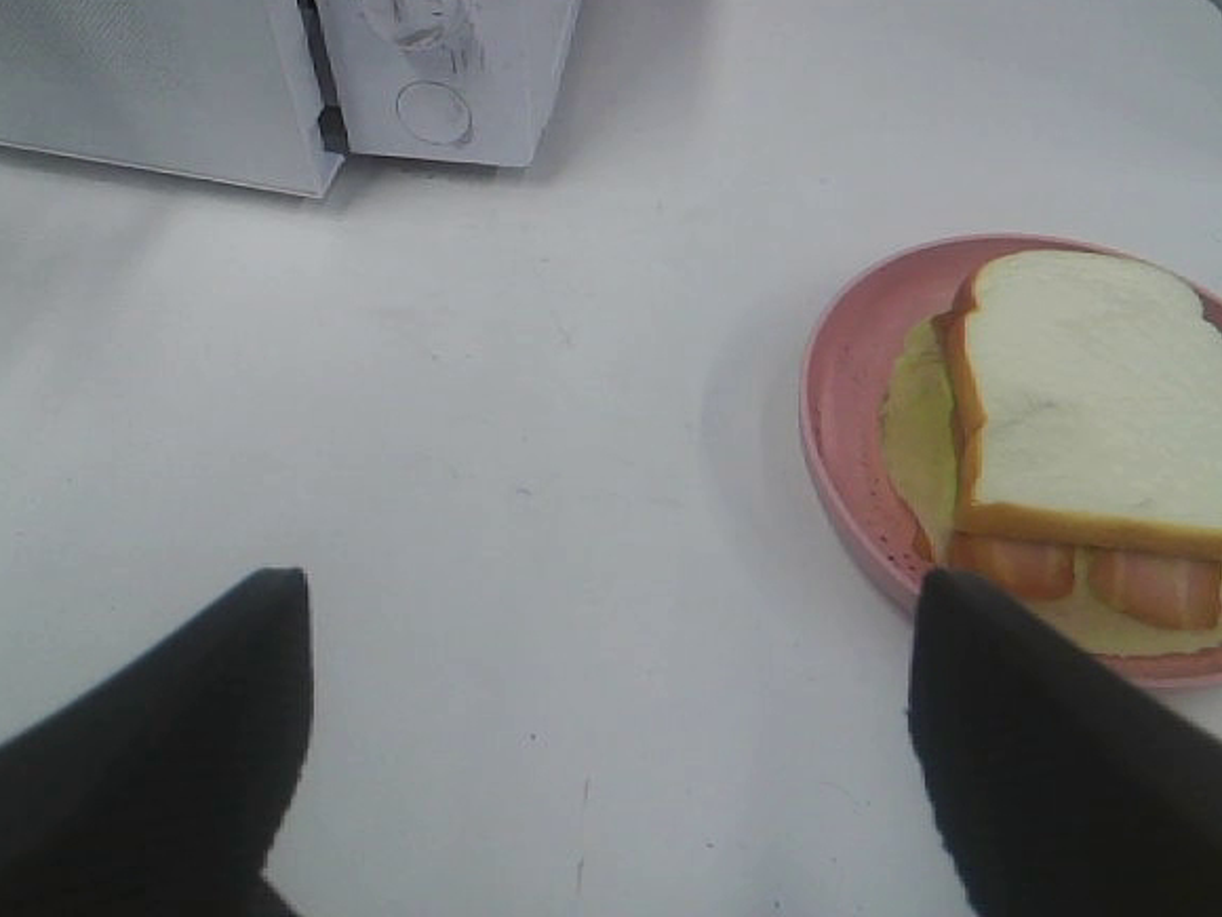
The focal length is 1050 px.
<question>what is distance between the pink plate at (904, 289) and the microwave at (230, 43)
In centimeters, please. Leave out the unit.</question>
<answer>32.4</answer>
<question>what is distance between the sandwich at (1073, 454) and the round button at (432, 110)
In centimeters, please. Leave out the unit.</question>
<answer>31.9</answer>
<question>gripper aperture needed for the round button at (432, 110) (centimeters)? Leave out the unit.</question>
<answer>3.6</answer>
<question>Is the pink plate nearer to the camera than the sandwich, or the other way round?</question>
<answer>sandwich</answer>
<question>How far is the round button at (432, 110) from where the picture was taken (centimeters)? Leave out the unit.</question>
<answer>50.1</answer>
